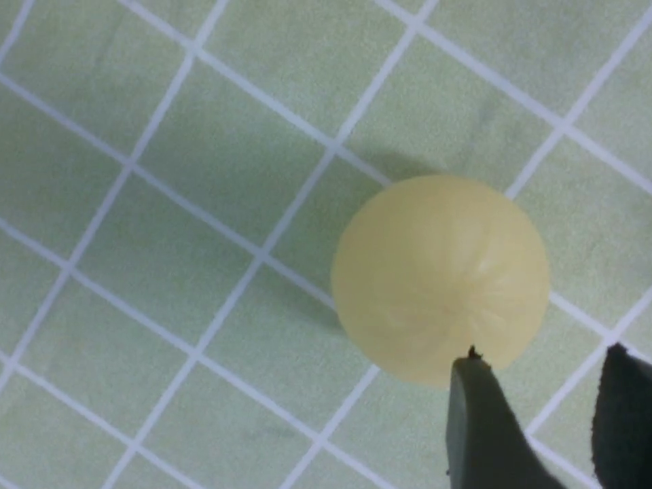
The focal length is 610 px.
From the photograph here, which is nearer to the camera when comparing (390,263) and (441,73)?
(390,263)

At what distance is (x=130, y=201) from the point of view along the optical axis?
0.612 ft

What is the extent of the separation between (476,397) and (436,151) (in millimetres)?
95

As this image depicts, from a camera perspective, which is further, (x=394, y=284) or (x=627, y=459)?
(x=394, y=284)

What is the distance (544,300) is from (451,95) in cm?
6.1

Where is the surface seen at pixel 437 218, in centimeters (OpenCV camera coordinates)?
(2.6, -0.6, 14.9)

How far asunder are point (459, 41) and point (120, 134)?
10.1 centimetres

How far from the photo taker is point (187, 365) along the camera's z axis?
194 millimetres

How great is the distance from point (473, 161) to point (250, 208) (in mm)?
66

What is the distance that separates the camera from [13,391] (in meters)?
0.20

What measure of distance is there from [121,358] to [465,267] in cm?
11.5

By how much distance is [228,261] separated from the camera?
18.7 cm

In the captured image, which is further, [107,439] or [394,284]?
[107,439]

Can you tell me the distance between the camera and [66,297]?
19.4cm

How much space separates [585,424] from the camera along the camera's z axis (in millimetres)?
188

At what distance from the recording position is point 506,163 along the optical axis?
0.579ft

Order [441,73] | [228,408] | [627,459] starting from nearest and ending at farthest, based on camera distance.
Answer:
[627,459], [441,73], [228,408]

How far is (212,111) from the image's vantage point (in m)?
0.18

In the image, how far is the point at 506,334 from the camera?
0.15 m

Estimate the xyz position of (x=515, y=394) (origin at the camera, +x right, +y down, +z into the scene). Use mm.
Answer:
(57, 45, 188)

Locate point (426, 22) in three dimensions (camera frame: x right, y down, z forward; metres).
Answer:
(0.028, -0.061, 0.172)

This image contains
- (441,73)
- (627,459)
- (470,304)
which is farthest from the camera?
(441,73)

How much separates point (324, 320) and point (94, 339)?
0.245ft
